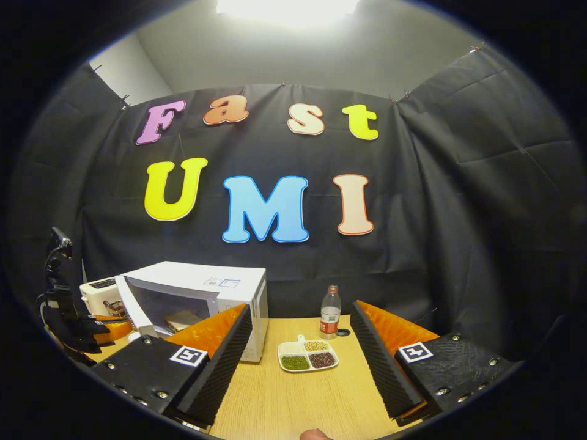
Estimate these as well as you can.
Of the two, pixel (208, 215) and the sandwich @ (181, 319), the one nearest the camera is the sandwich @ (181, 319).
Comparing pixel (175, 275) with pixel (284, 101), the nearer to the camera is pixel (175, 275).
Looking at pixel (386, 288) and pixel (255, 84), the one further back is pixel (255, 84).
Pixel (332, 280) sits 29.4 inches from the camera.
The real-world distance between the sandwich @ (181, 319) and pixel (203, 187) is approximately 22.9 inches.
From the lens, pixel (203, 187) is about 29.9 inches away.
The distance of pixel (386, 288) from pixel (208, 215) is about 32.8 inches.
